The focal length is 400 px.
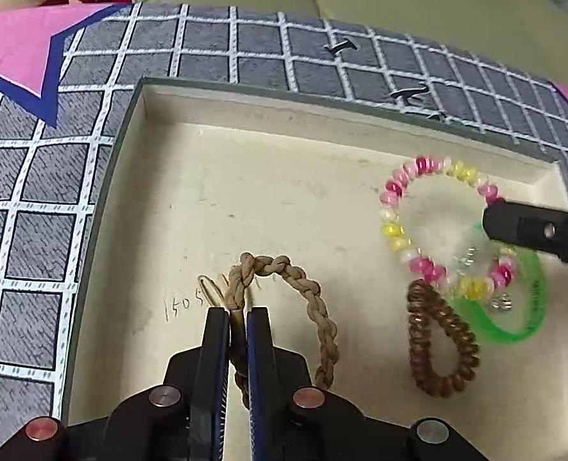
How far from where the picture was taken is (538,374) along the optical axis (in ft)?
0.658

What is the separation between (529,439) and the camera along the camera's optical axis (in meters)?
0.181

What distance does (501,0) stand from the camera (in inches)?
26.85

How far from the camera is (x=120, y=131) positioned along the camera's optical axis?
17.2 centimetres

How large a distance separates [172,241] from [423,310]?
12.9cm

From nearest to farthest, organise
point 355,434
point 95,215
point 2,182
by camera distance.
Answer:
1. point 355,434
2. point 95,215
3. point 2,182

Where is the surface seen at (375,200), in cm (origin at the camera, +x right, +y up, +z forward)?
(5.3, 1.7, 22.4)

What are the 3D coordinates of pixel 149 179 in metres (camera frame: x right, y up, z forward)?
(-0.070, 0.027, 0.196)

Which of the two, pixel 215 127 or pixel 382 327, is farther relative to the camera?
pixel 215 127

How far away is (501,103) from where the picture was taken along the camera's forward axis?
1.015ft

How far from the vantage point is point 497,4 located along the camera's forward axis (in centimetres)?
65.1

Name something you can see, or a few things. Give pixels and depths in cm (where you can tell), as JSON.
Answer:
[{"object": "braided cord", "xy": [322, 311]}, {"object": "tray", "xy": [133, 177], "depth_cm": 18.7}]

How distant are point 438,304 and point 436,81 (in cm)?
19.6

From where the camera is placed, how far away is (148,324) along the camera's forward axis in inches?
6.54

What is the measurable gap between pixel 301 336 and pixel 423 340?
0.061 meters

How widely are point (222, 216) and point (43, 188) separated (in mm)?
99

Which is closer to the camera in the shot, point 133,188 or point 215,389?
point 215,389

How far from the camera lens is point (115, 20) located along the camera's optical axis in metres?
0.254
